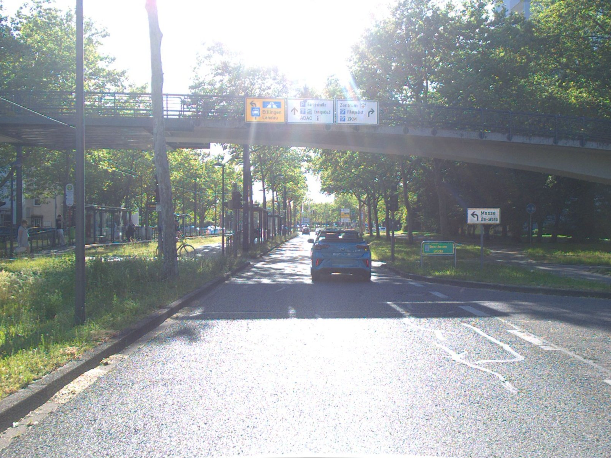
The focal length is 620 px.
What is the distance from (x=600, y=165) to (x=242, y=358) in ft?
85.2

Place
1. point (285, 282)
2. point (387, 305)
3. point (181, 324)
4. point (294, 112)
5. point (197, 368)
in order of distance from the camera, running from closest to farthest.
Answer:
point (197, 368)
point (181, 324)
point (387, 305)
point (285, 282)
point (294, 112)

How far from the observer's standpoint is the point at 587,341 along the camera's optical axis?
828cm

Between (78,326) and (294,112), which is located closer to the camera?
(78,326)

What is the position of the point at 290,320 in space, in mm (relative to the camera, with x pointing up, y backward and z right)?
(-1417, -9977, -249)

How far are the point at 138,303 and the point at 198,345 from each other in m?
2.46

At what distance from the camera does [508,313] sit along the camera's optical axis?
35.6 feet

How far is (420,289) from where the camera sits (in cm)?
1557

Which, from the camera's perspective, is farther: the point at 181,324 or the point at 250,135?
the point at 250,135

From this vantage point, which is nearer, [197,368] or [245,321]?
[197,368]

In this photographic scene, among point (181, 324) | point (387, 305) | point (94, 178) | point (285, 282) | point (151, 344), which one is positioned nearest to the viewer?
point (151, 344)

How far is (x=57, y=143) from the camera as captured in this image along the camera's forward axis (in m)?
28.0

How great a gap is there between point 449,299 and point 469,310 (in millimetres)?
1914

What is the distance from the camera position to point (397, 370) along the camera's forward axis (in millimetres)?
6536

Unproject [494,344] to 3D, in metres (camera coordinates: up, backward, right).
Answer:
(-1.44, -8.06, 2.47)

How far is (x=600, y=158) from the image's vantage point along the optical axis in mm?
28430

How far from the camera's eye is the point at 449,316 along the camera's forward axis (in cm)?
1053

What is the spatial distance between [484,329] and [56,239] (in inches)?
1283

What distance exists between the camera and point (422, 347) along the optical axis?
7799mm

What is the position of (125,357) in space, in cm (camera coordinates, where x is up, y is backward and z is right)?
(-143, -718, -208)

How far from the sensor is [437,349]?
767cm

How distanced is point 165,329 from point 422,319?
4.14 metres

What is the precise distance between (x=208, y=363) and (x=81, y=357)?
135cm
